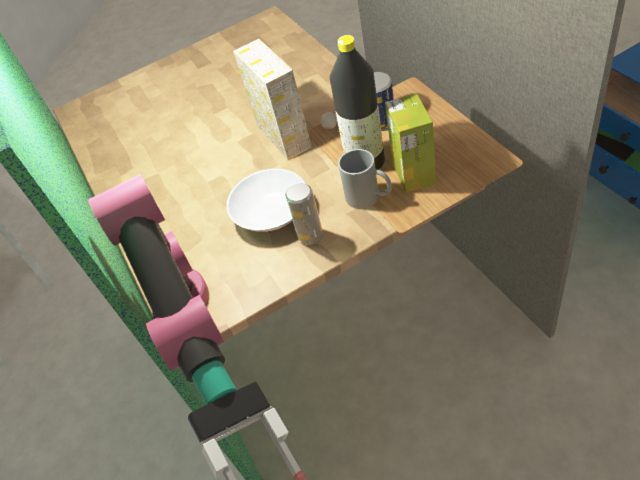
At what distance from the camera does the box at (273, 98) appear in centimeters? The box at (273, 98) sits about 133 centimetres away.
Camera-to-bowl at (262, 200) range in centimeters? Depth: 138 centimetres.
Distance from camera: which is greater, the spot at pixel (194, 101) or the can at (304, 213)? The spot at pixel (194, 101), by depth.
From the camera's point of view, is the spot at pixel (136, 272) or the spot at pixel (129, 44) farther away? the spot at pixel (129, 44)
